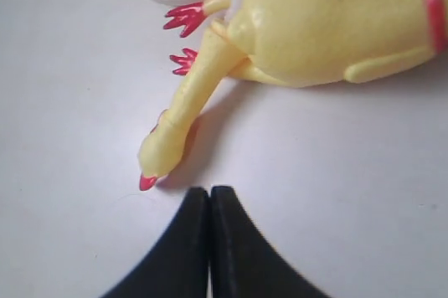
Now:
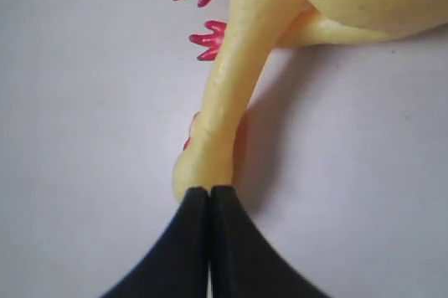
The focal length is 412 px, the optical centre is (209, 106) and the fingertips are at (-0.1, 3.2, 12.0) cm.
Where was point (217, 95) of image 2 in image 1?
[182, 100]
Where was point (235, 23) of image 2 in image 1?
[202, 56]
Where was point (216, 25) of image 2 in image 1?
[190, 52]
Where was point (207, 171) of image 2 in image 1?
[167, 149]
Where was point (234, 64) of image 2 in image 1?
[198, 82]
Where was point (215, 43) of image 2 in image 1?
[187, 64]
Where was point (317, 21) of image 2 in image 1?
[252, 66]
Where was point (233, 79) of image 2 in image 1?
[195, 91]
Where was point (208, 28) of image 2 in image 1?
[184, 52]
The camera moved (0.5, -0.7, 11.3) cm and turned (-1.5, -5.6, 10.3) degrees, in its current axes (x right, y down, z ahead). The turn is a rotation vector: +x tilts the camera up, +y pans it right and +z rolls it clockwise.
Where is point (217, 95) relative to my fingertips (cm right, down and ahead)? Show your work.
Same point in image 1: (182, 100)
Lens distortion: small
Without the rotation = (182, 100) rotated by (1.5, 5.6, -10.3) degrees = (220, 91)
Parallax in y = 91 - 95 = -4 px, too small to triangulate
Depth by eye ≈ 22.1 cm
Right of the camera = (x - centre x) * depth / focal length = (217 - 209) * 22.1 / 412 = 0.4 cm
Down from the camera = (y - centre y) * depth / focal length = (95 - 106) * 22.1 / 412 = -0.6 cm
From the fingertips = (right, down, depth) - fingertips = (0.4, -0.6, 22.1) - (-0.1, 3.2, 12.0) = (0.5, -3.8, 10.1) cm
Between the fingers? no
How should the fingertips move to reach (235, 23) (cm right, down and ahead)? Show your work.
Same point in image 1: (202, 56)
Lens distortion: small
Without the rotation = (202, 56) rotated by (1.5, 5.6, -10.3) degrees = (232, 43)
Parallax in y = 43 - 23 = 20 px
Pixels from centre = 43 - 106 = -63 px
Depth = (focal length * move down - pixels from centre * move ahead) / parallax = (412 * (-0.7) - (-63) * 11.3) / 20 = (-288.4 - (-711.9)) / 20 = 423.5 / 20 = 21.2 cm
Right of the camera = (x - centre x) * depth / focal length = (235 - 209) * 21.2 / 412 = 1.3 cm
Down from the camera = (y - centre y) * depth / focal length = (23 - 106) * 21.2 / 412 = -4.3 cm
From the fingertips = (right, down, depth) - fingertips = (1.3, -4.3, 21.2) - (-0.1, 3.2, 12.0) = (1.4, -7.5, 9.2) cm
Between the fingers? no
